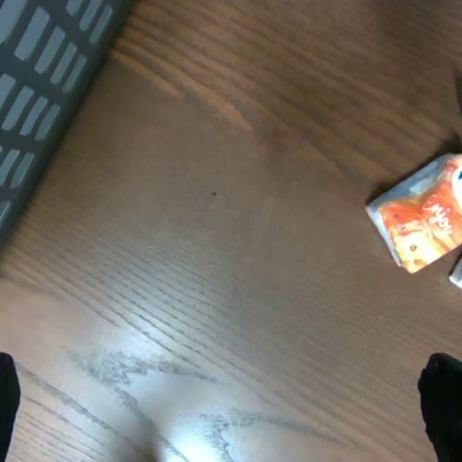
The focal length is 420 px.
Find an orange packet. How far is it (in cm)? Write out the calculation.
Location: (435, 211)
Endpoints: (411, 175), (455, 245)
Apparent span = √((455 - 411)² + (245 - 175)²) = 83 px
Real span ≈ 5.5 cm
Distance = focal length × real span / apparent span = 420 × 5.5 / 83 = 27.8 cm
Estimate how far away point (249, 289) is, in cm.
31.5
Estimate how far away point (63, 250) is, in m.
0.323
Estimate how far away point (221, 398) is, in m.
0.318
